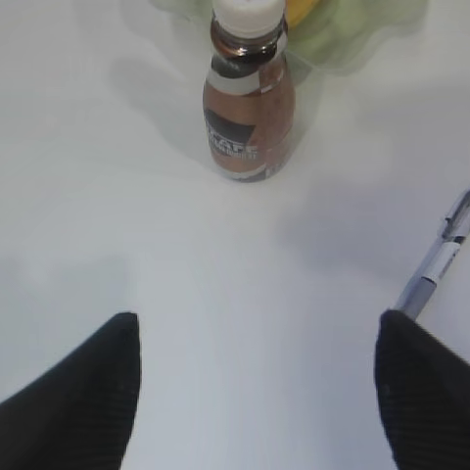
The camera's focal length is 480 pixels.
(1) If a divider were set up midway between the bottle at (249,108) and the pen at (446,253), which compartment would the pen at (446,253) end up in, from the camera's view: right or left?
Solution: Right
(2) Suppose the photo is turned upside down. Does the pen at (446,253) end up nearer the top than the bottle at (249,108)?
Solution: Yes
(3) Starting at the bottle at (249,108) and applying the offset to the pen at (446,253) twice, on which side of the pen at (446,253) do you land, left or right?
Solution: Right
